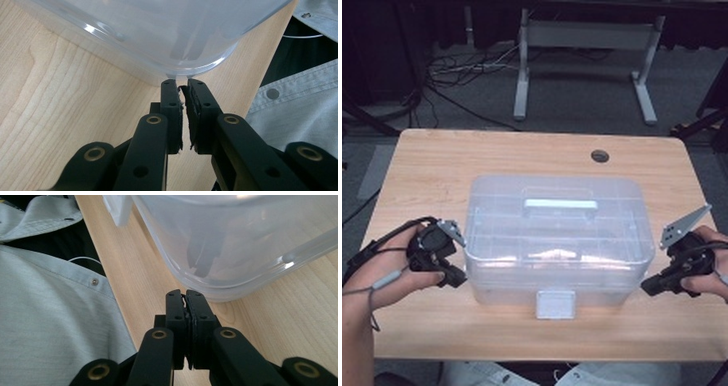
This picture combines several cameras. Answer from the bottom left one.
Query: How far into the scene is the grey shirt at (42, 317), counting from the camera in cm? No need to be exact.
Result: 21 cm
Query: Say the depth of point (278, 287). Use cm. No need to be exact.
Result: 19 cm
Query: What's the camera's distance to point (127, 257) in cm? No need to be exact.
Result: 25 cm
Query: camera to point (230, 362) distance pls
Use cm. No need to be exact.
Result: 6 cm
